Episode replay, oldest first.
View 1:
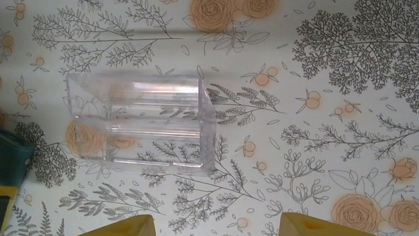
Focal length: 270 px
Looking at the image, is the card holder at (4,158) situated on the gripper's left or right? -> left
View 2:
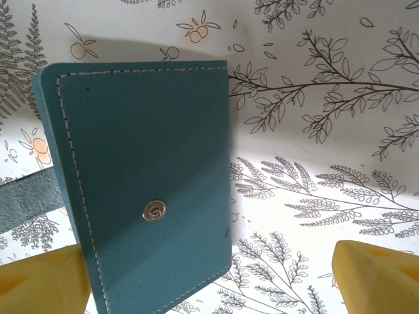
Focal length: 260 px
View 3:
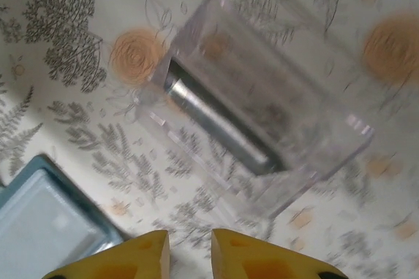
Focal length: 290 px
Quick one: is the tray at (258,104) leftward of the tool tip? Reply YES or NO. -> NO
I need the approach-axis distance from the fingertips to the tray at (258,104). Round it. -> 12 cm
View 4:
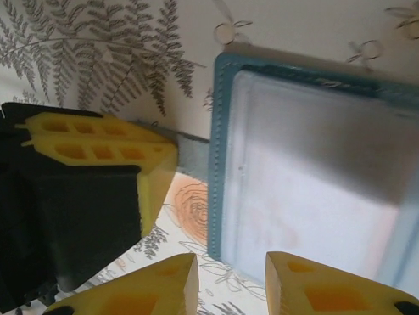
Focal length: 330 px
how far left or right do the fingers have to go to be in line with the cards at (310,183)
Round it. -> 3 cm right
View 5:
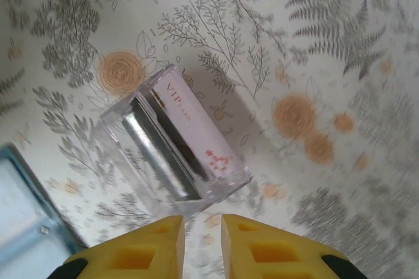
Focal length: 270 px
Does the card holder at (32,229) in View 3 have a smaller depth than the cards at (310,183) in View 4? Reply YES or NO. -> NO
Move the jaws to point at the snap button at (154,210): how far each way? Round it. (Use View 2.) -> 2 cm left, 1 cm up
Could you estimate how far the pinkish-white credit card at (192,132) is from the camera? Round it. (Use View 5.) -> 20 cm
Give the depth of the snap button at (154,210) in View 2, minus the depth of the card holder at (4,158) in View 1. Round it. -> -16 cm
